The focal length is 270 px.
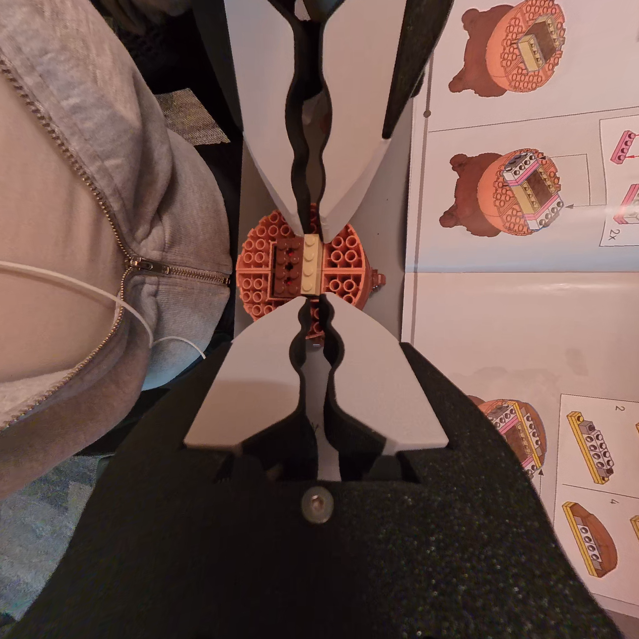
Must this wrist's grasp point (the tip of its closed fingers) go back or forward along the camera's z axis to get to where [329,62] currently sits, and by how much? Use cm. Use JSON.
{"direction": "back", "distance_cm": 4.8}

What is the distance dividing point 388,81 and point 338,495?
126 mm

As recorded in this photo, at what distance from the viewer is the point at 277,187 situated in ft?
0.416

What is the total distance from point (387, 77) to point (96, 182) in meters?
0.151

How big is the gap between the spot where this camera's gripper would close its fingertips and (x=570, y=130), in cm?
18.6

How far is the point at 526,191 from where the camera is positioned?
164 millimetres

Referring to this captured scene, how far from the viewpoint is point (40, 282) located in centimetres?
13.1

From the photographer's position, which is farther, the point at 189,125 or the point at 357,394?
the point at 189,125

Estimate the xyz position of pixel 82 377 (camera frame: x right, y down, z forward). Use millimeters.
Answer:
(-137, 33, 154)

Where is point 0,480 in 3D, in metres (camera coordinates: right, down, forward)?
(-0.174, 0.088, 0.146)

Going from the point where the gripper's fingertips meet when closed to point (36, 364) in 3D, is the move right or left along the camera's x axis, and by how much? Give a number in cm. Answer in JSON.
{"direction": "left", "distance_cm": 13.9}

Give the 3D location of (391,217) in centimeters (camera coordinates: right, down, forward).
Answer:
(5.2, -7.4, 19.3)

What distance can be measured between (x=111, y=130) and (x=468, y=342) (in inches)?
9.47

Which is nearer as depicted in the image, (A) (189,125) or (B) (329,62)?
(B) (329,62)

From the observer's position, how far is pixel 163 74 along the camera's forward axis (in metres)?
0.292

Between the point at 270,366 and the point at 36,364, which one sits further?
the point at 36,364

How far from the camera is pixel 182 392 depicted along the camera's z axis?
0.248 feet

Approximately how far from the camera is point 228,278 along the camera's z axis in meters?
0.257

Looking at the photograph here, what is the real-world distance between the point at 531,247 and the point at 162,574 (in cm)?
21.2

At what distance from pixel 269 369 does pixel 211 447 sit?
0.027 m

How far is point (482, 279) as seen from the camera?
176 mm

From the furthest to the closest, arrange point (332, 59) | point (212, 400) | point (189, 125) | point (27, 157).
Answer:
point (189, 125), point (27, 157), point (332, 59), point (212, 400)

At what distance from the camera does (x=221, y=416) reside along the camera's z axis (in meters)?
0.069

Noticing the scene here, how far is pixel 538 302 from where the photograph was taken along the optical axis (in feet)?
0.549

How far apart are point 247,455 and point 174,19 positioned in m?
0.383

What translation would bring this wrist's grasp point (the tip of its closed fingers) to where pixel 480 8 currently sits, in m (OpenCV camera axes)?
(0.107, -0.194, 0.033)

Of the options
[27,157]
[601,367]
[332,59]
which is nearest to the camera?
[332,59]
